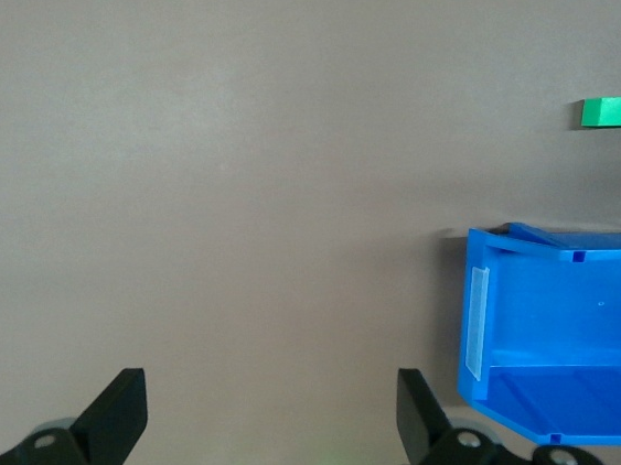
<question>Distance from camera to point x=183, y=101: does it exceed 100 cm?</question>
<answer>No.</answer>
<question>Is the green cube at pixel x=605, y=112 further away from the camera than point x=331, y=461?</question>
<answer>No.</answer>
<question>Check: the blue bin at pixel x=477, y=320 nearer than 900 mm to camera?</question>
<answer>Yes.</answer>
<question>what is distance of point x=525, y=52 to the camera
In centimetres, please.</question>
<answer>Point x=525, y=52 sits about 56.2 cm away.</answer>
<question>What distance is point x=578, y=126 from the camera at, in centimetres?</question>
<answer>The depth is 58.1 cm.</answer>
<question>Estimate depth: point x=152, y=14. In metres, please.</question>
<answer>Estimated at 0.556 m.</answer>
